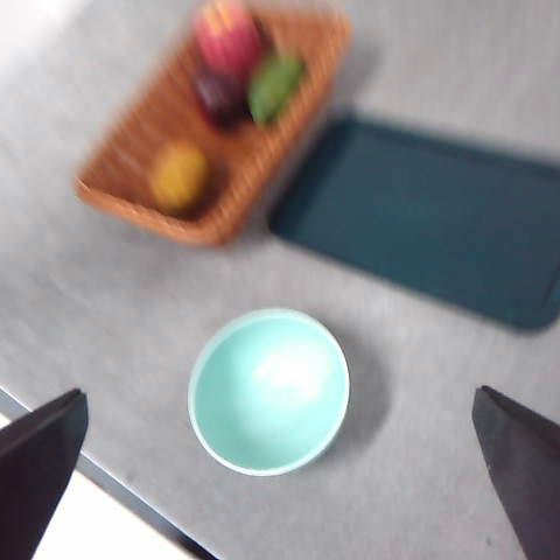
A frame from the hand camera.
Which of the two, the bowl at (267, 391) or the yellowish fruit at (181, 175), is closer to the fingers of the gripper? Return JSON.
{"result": "bowl"}
